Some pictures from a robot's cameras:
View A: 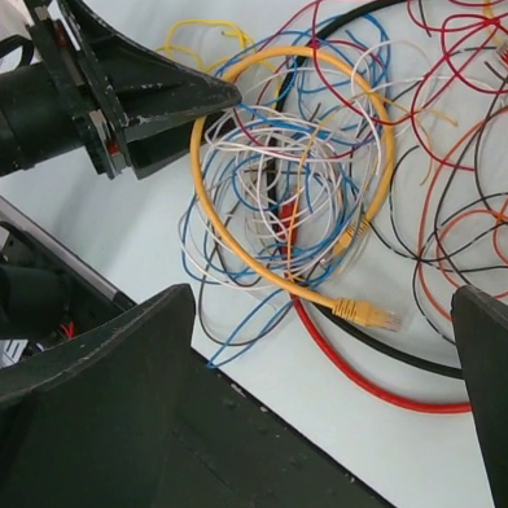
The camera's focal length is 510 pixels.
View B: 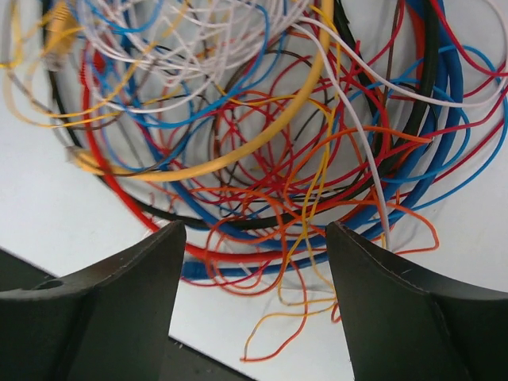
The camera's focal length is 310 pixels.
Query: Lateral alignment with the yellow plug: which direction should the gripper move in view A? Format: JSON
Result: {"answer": "right"}
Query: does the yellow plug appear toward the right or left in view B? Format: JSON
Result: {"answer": "left"}
